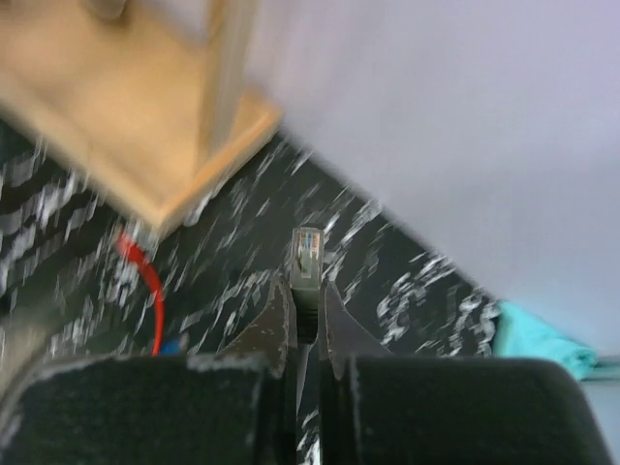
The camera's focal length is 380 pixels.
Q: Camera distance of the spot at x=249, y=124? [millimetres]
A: About 539 mm.
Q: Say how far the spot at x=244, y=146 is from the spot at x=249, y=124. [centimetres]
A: Approximately 3.9 cm.
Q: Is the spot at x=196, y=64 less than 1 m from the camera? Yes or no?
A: yes
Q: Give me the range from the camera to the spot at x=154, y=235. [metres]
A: Roughly 0.481 m from the viewpoint.
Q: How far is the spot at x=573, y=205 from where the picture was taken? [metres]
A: That's 0.420 m.
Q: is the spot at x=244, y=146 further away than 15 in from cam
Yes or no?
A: yes
